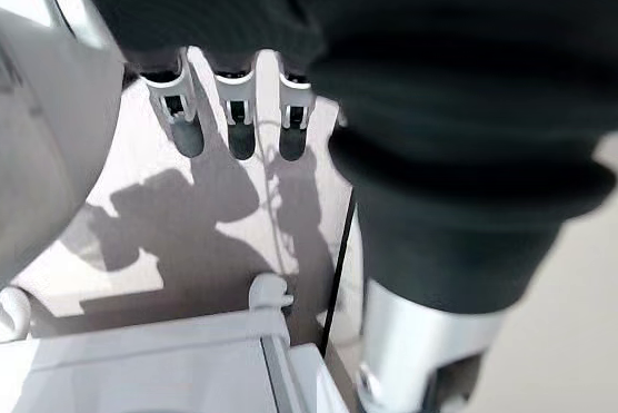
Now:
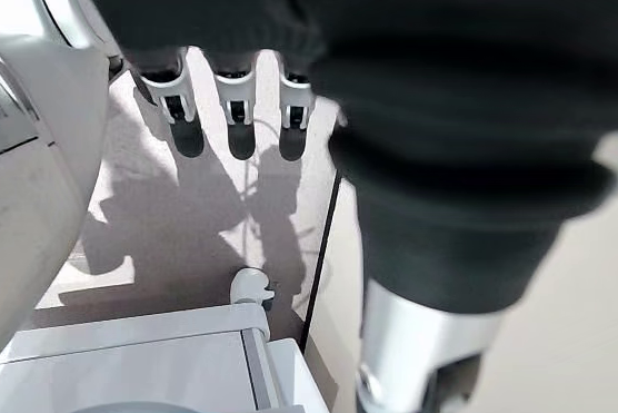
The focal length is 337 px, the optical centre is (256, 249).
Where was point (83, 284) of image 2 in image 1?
[103, 291]
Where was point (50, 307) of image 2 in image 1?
[72, 315]
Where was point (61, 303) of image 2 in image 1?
[82, 310]
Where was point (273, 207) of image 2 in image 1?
[289, 209]
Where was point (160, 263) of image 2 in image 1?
[178, 269]
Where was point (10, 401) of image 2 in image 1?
[35, 409]
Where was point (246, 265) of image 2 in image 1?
[263, 270]
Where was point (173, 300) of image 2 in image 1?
[192, 305]
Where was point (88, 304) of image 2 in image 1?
[108, 311]
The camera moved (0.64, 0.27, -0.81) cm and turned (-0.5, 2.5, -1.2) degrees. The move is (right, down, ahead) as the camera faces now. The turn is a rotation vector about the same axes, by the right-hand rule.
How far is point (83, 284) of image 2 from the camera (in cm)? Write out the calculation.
In image 1: (103, 291)
Lens distortion: small
With the camera's turn undone = (103, 291) rotated by (0.5, -2.5, 1.2) degrees = (84, 285)
Parallax in x = 84 - 83 = 1 px, too small to triangulate
Depth by eye: about 82.7 cm
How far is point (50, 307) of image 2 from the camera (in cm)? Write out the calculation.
In image 1: (72, 315)
Lens distortion: small
With the camera's turn undone = (72, 315) rotated by (0.5, -2.5, 1.2) degrees = (51, 309)
Parallax in y = 309 - 307 = 2 px, too small to triangulate
Depth by eye: about 84.3 cm
